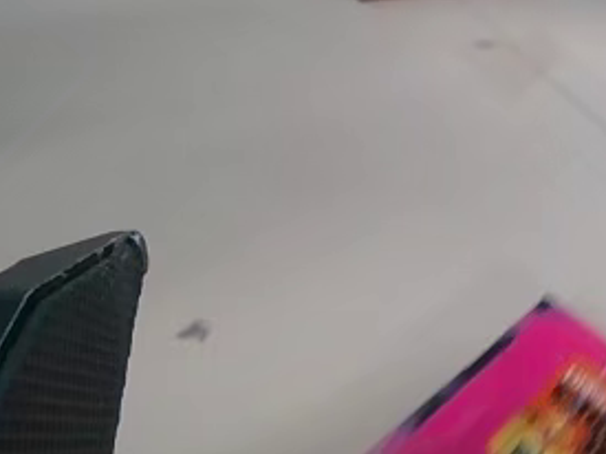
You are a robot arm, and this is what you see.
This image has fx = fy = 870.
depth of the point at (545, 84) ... 358mm
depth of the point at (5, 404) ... 69mm
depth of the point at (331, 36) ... 357mm
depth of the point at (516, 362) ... 224mm
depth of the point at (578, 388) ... 221mm
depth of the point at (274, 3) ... 368mm
